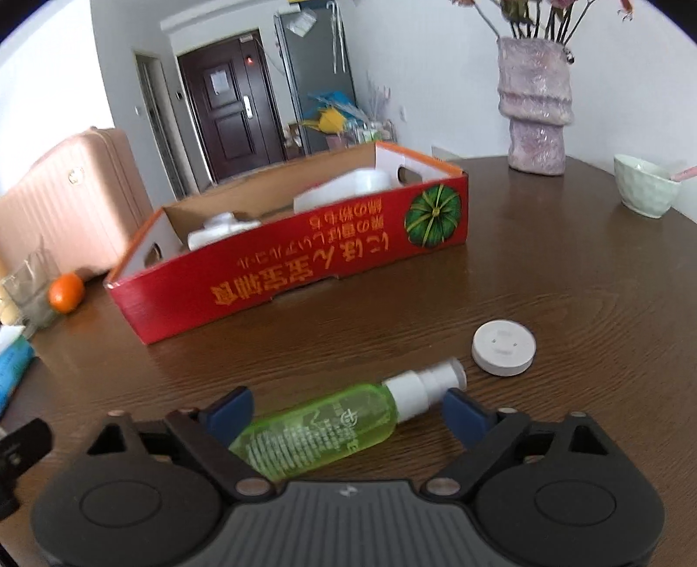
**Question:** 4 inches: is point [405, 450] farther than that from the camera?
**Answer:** yep

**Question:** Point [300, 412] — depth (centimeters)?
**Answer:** 14.4 centimeters

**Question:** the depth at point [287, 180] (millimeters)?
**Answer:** 424 millimeters

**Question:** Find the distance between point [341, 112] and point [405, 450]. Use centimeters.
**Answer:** 254.2 centimeters

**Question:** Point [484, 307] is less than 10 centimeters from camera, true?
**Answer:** nope

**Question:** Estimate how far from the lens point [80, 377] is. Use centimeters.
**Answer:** 24.2 centimeters

